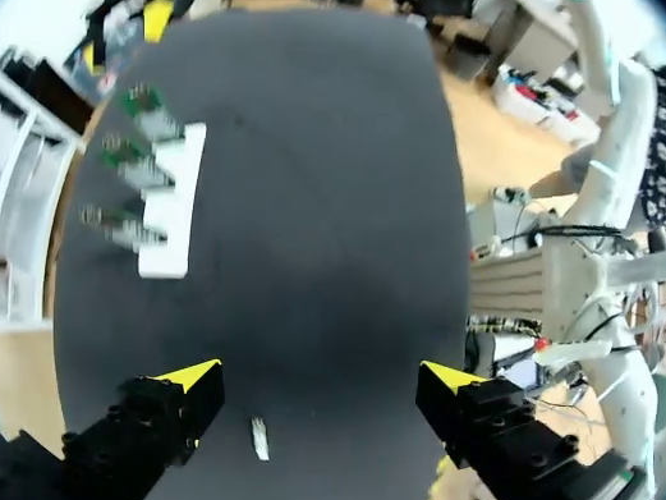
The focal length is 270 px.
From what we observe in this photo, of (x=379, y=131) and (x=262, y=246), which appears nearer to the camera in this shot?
(x=262, y=246)

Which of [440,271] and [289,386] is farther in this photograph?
[440,271]

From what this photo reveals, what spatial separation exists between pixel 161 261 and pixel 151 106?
203 millimetres

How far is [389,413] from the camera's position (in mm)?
289

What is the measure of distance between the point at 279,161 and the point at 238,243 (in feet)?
0.406

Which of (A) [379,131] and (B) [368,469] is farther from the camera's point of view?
(A) [379,131]

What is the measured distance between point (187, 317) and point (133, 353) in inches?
4.38

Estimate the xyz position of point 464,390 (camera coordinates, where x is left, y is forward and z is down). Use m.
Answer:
(-0.044, 0.073, 0.046)

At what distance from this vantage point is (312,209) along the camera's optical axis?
0.337m

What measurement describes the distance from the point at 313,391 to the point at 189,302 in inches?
7.55

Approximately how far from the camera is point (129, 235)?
23.5cm

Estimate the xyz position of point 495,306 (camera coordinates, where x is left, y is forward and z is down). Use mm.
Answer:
(-435, 612, 142)

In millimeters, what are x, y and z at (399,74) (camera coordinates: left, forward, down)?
(-123, 401, -317)

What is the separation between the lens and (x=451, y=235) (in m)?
0.344

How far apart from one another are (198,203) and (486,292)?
2.348 ft

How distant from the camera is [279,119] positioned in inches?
14.25

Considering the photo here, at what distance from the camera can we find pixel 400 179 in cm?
35.5

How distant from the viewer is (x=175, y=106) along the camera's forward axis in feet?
1.179

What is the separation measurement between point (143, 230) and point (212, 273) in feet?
0.349

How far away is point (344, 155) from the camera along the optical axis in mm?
356

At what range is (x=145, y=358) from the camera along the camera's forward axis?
0.920ft
